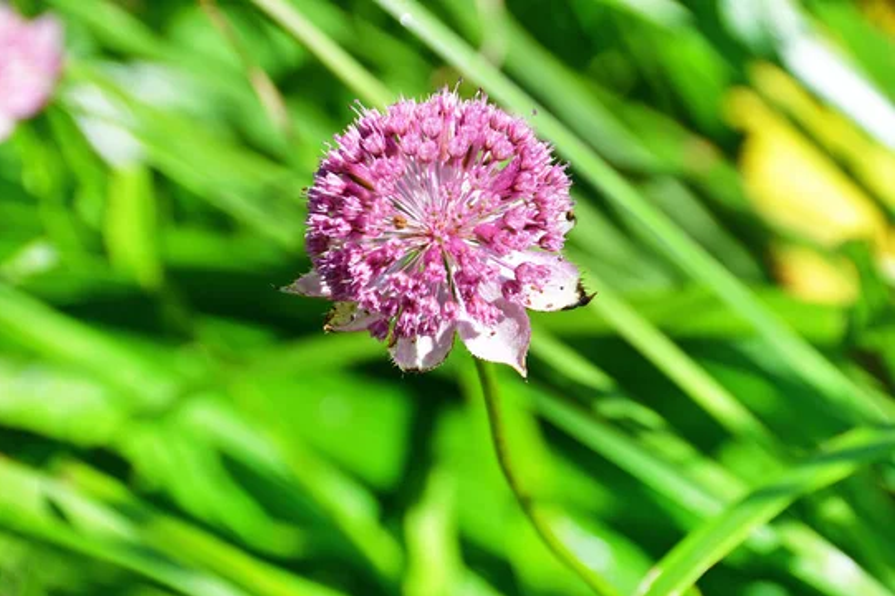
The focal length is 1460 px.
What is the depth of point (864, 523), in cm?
19.9
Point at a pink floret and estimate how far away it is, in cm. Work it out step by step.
Location: (442, 232)
Edges: (323, 163), (578, 305)
Apparent size = √((578 - 323)² + (305 - 163)²) = 292 px
Physical size ≈ 2.8 cm
Depth = focal length × physical size / apparent size = 1460 × 2.8 / 292 = 14.0 cm
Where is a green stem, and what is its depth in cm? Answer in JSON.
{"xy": [531, 505], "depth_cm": 15.3}
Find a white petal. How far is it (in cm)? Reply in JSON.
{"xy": [500, 336], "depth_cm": 14.1}
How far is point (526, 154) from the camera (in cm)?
14.2
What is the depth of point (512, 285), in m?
0.14
